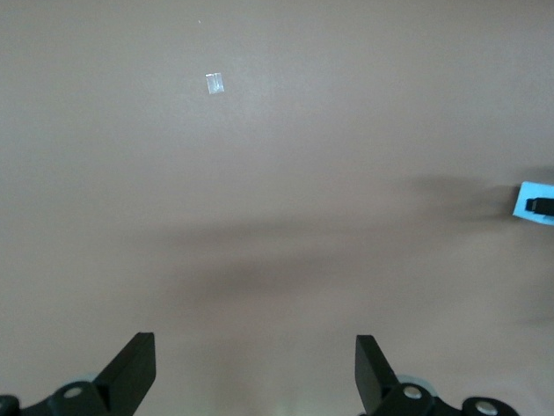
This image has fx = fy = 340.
quick q: the spot at pixel (x=358, y=351) farther from cam than the spot at pixel (x=373, y=159)? Answer yes or no.

No.

What's the camera's distance to the spot at pixel (x=363, y=200)? (Unit: mm) No need to be exact.

603 millimeters.

what's the real distance the spot at pixel (x=522, y=159) to the spot at pixel (x=363, y=200)
(Unit: mm) No need to be exact.

302 millimeters.

Find the distance between the spot at pixel (x=84, y=301) and the spot at pixel (x=373, y=159). (Unit: mm) No need to be exact.

565 millimeters.

What's the distance from my viewpoint to the spot at pixel (x=522, y=159)? (Unit: mm) No need to be exact.

612 millimeters.

